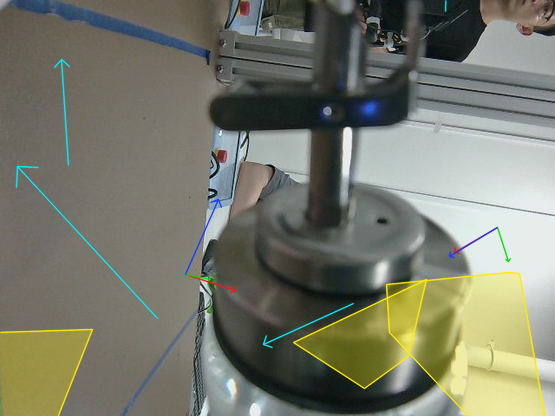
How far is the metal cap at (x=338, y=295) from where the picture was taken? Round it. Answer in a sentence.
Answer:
The metal cap at (x=338, y=295) is at a depth of 12 cm.
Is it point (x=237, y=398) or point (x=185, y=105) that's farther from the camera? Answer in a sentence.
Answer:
Checking point (x=237, y=398) against point (x=185, y=105), the farther from the camera turns out to be point (x=185, y=105).
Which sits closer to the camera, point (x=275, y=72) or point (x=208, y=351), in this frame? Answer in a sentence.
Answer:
For point (x=275, y=72) versus point (x=208, y=351), closer to the camera is point (x=208, y=351).
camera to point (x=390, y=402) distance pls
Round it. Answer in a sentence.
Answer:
From where the picture was taken, point (x=390, y=402) is about 12 cm away.
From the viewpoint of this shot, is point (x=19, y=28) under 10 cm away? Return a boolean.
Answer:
False
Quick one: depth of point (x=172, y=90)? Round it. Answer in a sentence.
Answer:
The distance from the camera to point (x=172, y=90) is 43 cm.
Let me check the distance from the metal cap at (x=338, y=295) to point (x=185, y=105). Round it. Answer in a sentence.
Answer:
From the metal cap at (x=338, y=295) to point (x=185, y=105) it is 40 cm.
